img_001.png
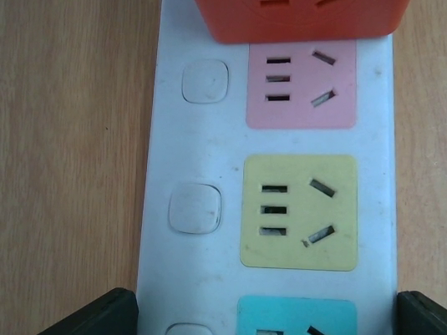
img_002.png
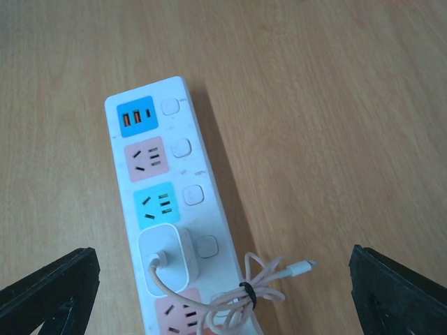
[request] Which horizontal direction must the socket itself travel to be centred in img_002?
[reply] right
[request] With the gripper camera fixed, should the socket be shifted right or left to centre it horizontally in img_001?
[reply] left
